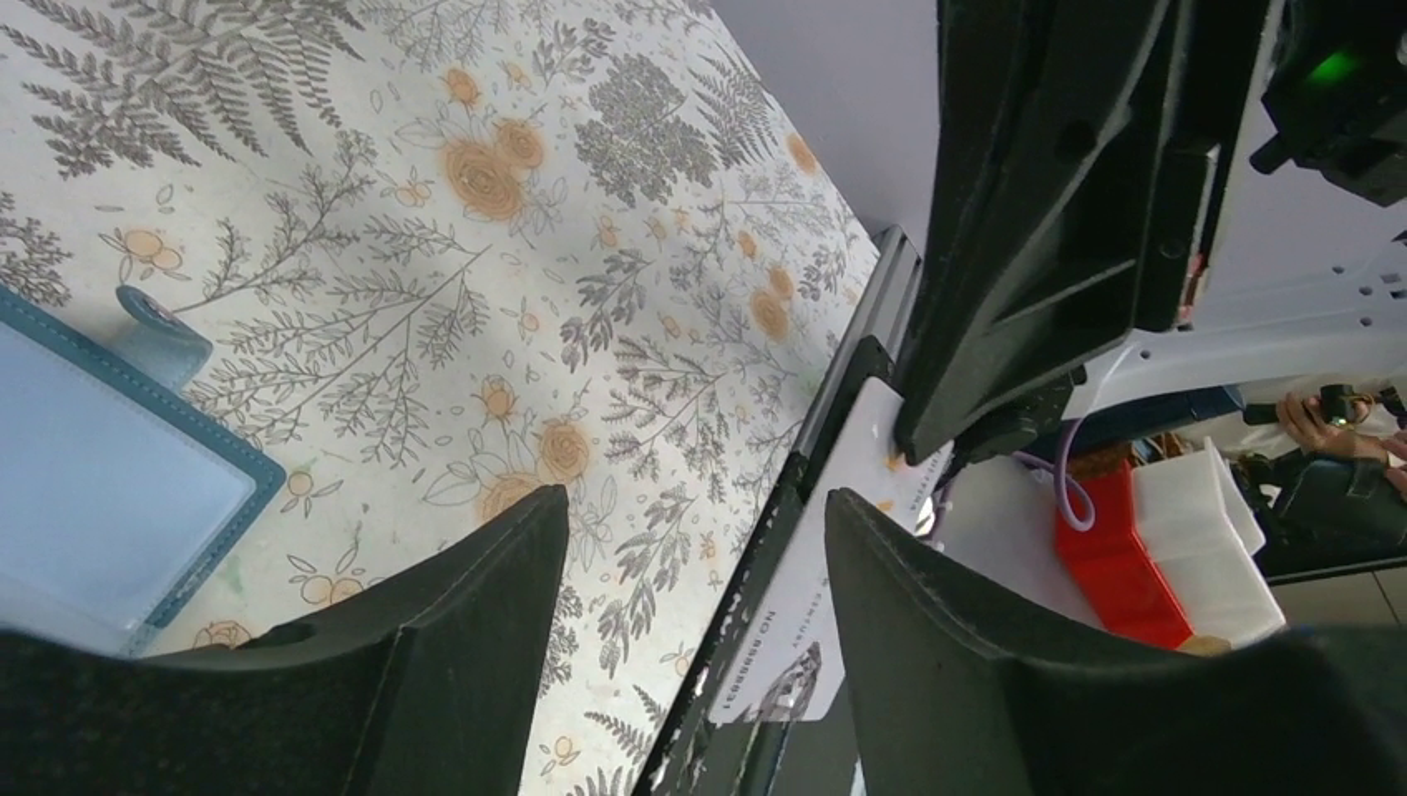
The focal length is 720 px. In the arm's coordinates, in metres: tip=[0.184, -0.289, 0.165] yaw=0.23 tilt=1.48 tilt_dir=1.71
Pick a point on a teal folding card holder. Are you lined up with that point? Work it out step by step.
Teal folding card holder: at (138, 488)
Going straight down, the gripper lands at: (382, 636)
Error right in the picture ≈ -0.083 m
Error up in the picture ≈ 0.024 m
Picture right, in the arm's axes = (cos(yaw), sin(yaw)) = (cos(0.23), sin(0.23)) = (0.974, 0.228)
Picture up, in the arm's axes = (-sin(yaw), cos(yaw)) = (-0.228, 0.974)
Move = error right × picture right + error up × picture up = -0.083 × (0.974, 0.228) + 0.024 × (-0.228, 0.974) = (-0.086, 0.004) m
New position = tip + move = (0.184, -0.289) + (-0.086, 0.004) = (0.098, -0.285) m
Distance to move = √((-0.086)² + 0.004²) = 0.086 m
Lined up (within 0.02 m)? 0.086 ≥ 0.02, so no
